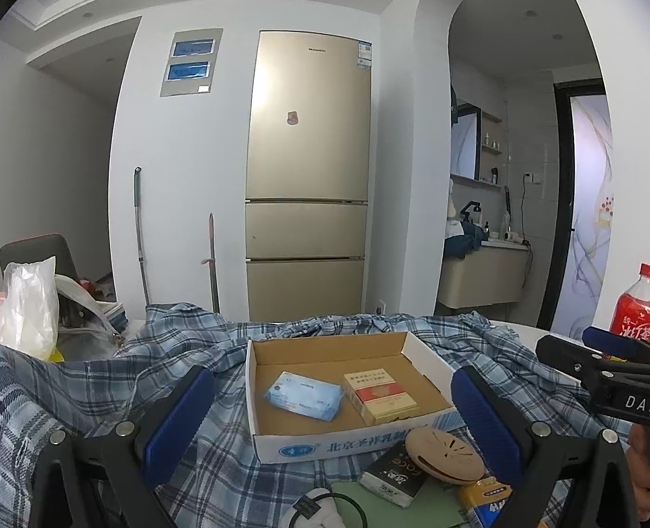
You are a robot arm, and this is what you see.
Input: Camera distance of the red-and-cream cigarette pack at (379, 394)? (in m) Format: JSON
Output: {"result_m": 0.288}
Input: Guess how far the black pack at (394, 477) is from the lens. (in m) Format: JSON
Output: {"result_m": 0.171}
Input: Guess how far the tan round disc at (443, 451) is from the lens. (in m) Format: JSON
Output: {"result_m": 0.183}
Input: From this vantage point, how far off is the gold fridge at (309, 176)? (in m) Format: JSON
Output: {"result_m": 1.141}
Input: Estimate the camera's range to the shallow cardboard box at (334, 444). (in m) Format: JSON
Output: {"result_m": 0.211}
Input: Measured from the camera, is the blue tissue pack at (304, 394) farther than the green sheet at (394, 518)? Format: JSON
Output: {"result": true}
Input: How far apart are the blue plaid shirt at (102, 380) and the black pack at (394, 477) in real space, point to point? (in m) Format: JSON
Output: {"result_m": 0.308}
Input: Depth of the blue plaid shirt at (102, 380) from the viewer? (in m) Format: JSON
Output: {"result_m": 0.222}
